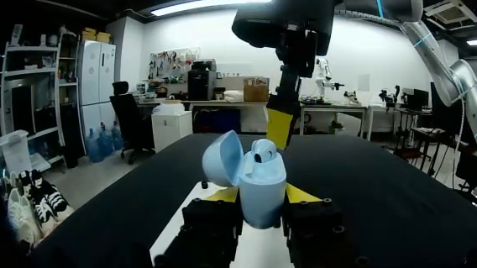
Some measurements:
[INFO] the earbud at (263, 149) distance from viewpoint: 104 mm
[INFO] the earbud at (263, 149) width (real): 15 mm
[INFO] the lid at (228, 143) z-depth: 102 mm
